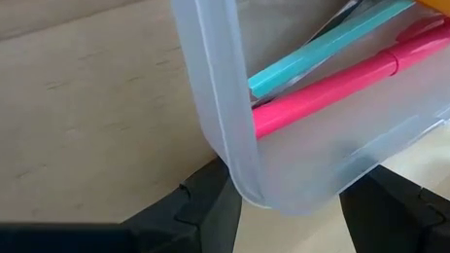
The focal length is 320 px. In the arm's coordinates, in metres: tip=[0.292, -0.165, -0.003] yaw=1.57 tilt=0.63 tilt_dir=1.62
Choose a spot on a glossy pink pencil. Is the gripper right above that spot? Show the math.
Glossy pink pencil: pixel (421, 41)
Spot straight below the gripper: (271, 148)
Gap right in the image ≈ 0.050 m
Gap up in the image ≈ 0.039 m
Image right, in the arm's axes = (cos(yaw), sin(yaw)) = (cos(1.57), sin(1.57)) = (0.001, 1.000)
Image up, in the arm's axes = (-sin(yaw), cos(yaw)) = (-1.000, 0.001)
Move = gap right * image right + gap up * image up = 0.050 * (0.001, 1.000) + 0.039 * (-1.000, 0.001) = (-0.039, 0.050) m
Goal = tip + move = (0.292, -0.165) + (-0.039, 0.050) = (0.253, -0.115) m
Length of the move = sqrt((-0.039)^2 + 0.050^2) = 0.063 m
Lined up (within 0.02 m)? 0.063 >= 0.02, so no
